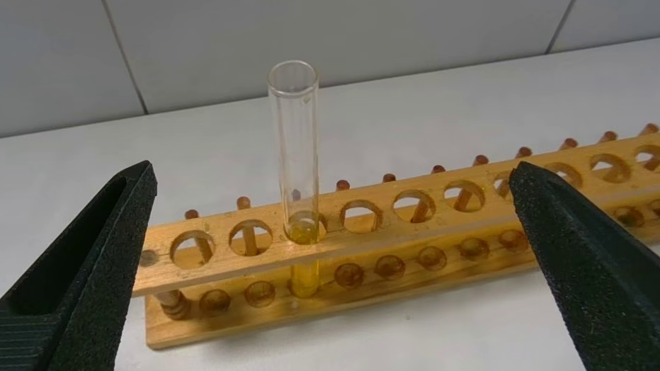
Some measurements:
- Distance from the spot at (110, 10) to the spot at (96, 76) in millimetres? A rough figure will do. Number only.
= 65
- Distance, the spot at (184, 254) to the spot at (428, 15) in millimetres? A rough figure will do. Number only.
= 302
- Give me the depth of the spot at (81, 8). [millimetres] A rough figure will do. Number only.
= 321
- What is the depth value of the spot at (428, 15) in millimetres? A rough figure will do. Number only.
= 412
